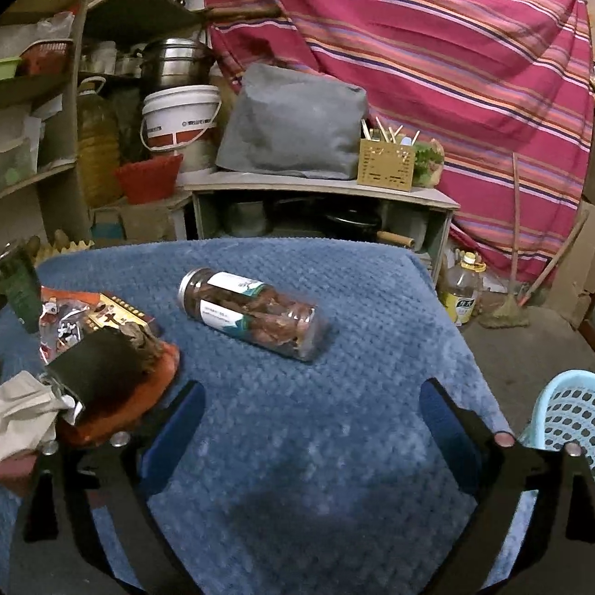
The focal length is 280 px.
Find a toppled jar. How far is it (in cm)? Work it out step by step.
Position in the image: (245, 308)
Edge pixels: (241, 338), (262, 282)
Apparent span = √((262 − 241)² + (338 − 282)²) = 60 px
Actual span ≈ 5.5 cm
Distance from the camera = focal length × actual span / apparent span = 280 × 5.5 / 60 = 25.7 cm
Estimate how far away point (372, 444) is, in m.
0.178
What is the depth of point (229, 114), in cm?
86.6
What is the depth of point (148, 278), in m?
0.342
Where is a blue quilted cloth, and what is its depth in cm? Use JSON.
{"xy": [313, 480], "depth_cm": 15.5}
